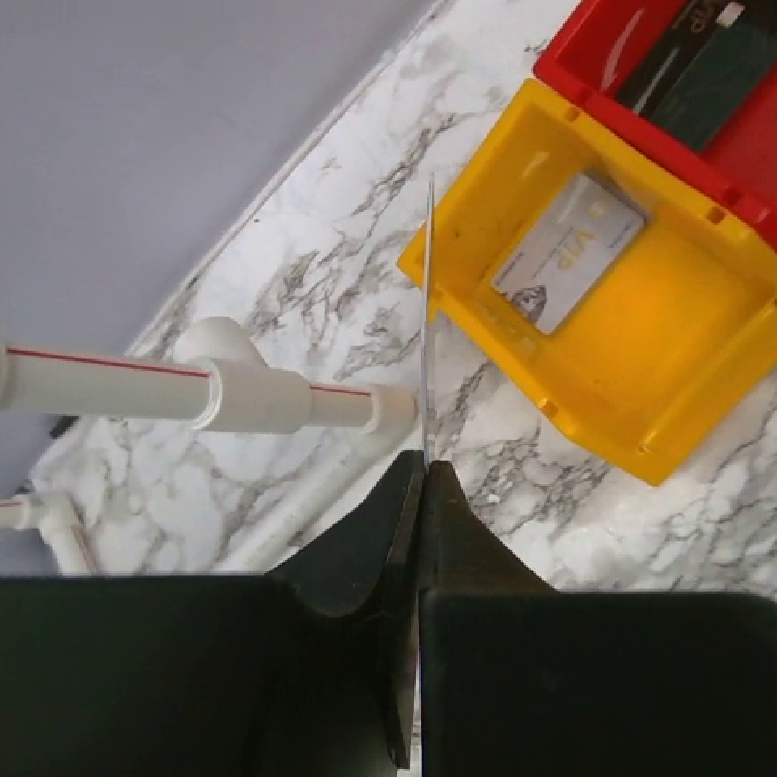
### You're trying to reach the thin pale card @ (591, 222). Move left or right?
right

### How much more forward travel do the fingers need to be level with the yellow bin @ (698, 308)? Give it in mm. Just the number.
177

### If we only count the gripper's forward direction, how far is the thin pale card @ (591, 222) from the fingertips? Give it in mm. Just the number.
235

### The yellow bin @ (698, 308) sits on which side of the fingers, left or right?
right

